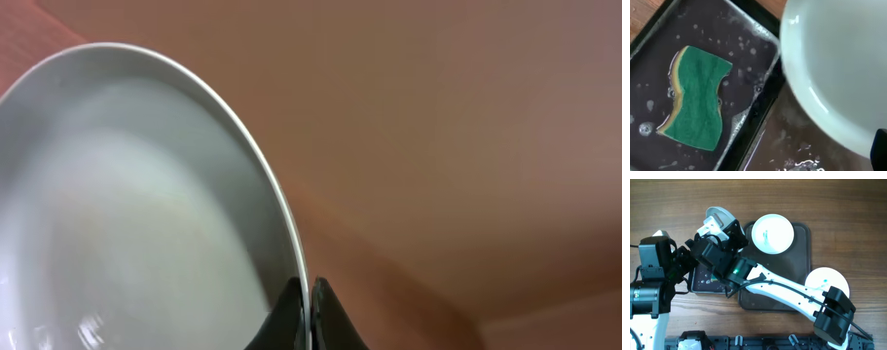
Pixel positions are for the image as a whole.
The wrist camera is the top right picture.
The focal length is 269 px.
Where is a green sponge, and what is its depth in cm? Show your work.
Position in the image: (697, 97)
Edge pixels: (686, 144), (706, 52)
Size in pixels = √((706 - 686)² + (144 - 52)²) = 94 px
Physical size ≈ 12.1 cm
Depth = focal length · physical size / size in pixels = 269 · 12.1 / 94 = 34.6 cm
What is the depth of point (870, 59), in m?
0.238
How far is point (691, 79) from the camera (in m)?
0.353
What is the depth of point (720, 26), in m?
0.380
